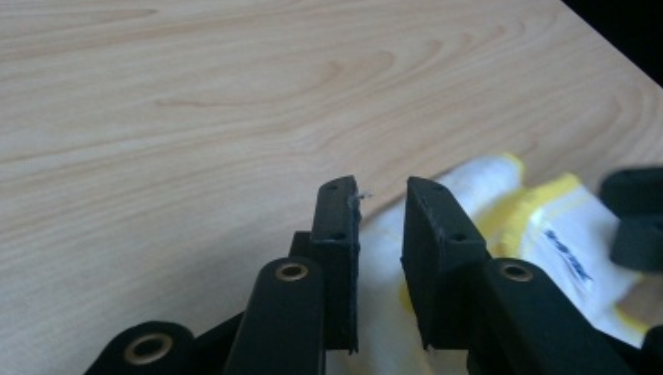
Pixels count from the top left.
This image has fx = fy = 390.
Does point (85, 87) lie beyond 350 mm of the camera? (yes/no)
No.

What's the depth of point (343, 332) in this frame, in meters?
0.079 m.

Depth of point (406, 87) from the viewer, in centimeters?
22.7 cm.

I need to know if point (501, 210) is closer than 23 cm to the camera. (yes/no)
Yes.

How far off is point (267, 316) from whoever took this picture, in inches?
2.4 in.

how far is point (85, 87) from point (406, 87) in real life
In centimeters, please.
15.8 cm.

